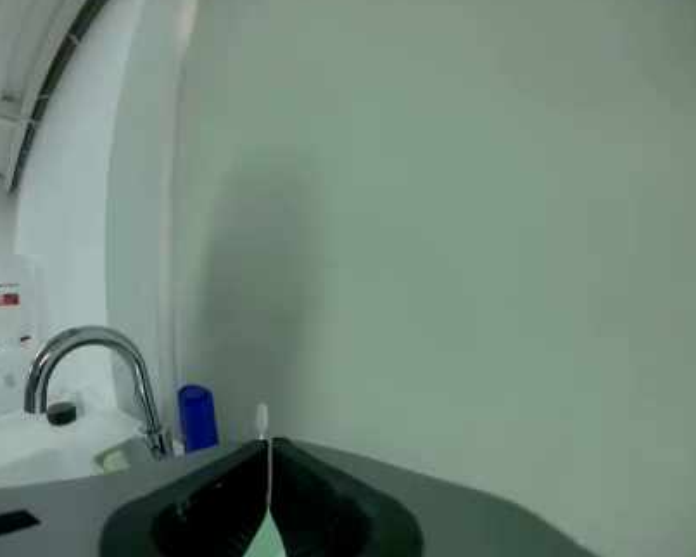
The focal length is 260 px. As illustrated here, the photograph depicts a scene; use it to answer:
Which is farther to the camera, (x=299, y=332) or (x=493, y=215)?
(x=299, y=332)

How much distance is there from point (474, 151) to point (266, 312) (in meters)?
0.401

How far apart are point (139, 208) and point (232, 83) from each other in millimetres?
358

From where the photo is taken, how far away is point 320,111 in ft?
1.372

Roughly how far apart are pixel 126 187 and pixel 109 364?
0.395 meters

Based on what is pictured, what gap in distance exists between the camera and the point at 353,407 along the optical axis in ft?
1.253

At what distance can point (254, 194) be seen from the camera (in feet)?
1.492

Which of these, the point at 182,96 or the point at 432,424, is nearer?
the point at 432,424

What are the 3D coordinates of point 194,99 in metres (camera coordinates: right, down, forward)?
(-0.359, -0.479, 0.532)

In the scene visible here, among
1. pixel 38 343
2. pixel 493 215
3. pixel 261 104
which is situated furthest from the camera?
pixel 38 343

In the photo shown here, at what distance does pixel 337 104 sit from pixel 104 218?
1.644 feet

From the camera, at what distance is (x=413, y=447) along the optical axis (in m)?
0.351

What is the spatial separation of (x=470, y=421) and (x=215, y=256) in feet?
1.717

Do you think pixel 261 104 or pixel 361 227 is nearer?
pixel 361 227

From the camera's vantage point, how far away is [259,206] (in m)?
0.450

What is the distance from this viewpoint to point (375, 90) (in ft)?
1.279

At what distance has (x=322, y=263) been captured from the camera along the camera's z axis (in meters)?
0.409

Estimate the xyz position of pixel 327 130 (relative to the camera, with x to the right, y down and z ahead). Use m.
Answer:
(-0.024, -0.245, 0.414)

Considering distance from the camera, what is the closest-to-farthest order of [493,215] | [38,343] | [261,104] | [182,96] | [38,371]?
[38,371] → [493,215] → [261,104] → [182,96] → [38,343]

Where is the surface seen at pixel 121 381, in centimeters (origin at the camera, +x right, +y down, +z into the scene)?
(-46.6, 21.5, 38.4)

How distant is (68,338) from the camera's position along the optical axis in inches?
5.96

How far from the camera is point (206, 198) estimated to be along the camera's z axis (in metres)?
0.495

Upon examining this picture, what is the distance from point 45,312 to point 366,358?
129.4 centimetres
